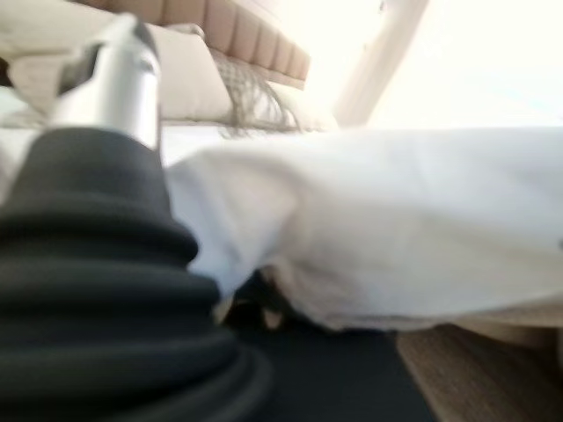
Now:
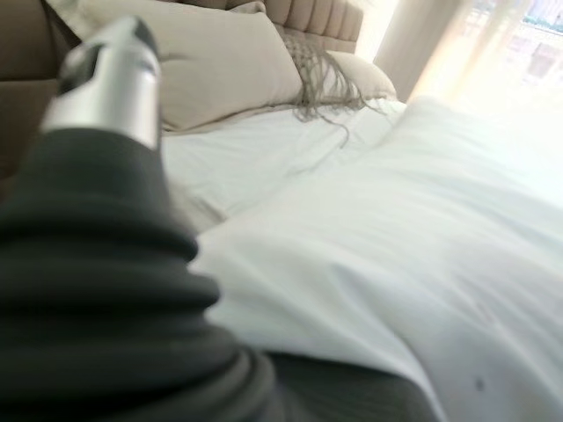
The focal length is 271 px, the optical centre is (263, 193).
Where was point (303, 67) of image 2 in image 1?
[236, 90]
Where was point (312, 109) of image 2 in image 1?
[241, 130]
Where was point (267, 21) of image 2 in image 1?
[202, 43]
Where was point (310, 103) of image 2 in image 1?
[240, 124]
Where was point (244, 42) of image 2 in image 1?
[165, 55]
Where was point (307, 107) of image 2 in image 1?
[236, 127]
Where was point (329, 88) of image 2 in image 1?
[260, 112]
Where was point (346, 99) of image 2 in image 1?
[281, 126]
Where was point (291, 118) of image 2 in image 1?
[214, 134]
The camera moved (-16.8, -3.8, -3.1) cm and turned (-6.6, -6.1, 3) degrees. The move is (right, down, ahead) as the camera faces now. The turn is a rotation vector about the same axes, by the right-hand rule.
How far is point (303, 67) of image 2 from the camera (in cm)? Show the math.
Match in image 1: (236, 90)
Lens distortion: small
Without the rotation = (236, 90) rotated by (6.6, 6.1, -3) degrees = (258, 54)
Parallax in x = 258 - 303 = -45 px
Pixels from centre = 258 - 263 = -5 px
Depth = (focal length * move right - pixels from centre * move ahead) / parallax = (271 * (-16.8) - (-5) * (-3.1)) / (-45) = (-4552.8 - 15.5) / (-45) = -4568.3 / (-45) = 101.5 cm
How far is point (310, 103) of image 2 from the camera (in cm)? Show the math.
Match in image 1: (240, 124)
Lens distortion: small
Without the rotation = (240, 124) rotated by (6.6, 6.1, -3) degrees = (264, 91)
Parallax in x = 264 - 310 = -46 px
Pixels from centre = 264 - 263 = 1 px
Depth = (focal length * move right - pixels from centre * move ahead) / parallax = (271 * (-16.8) - 1 * (-3.1)) / (-46) = (-4552.8 - (-3.1)) / (-46) = -4549.7 / (-46) = 98.9 cm
